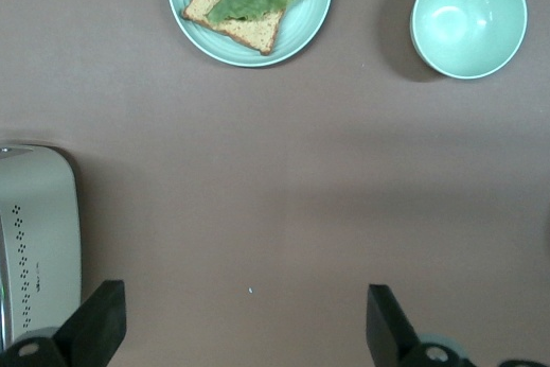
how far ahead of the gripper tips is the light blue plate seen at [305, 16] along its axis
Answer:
The light blue plate seen at [305, 16] is 36.3cm ahead.
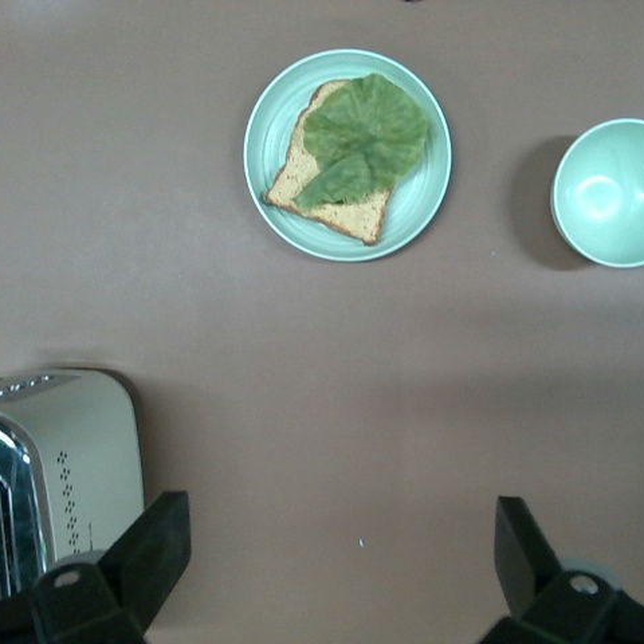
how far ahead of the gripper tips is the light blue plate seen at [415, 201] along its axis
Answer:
The light blue plate seen at [415, 201] is 36.5cm ahead.
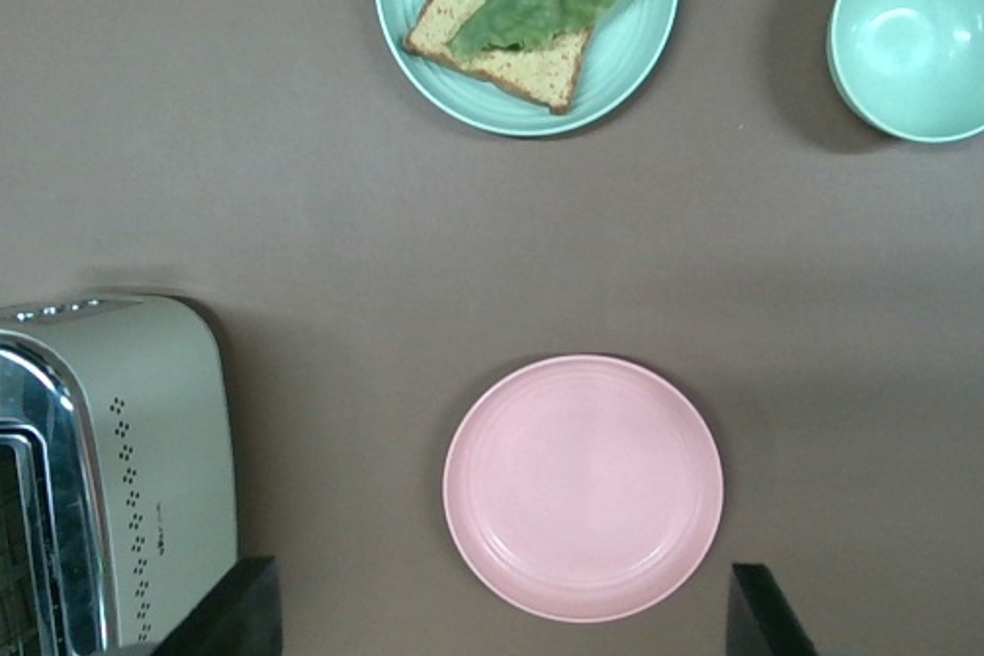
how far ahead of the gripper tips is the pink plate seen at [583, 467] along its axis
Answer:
The pink plate seen at [583, 467] is 38.8cm ahead.
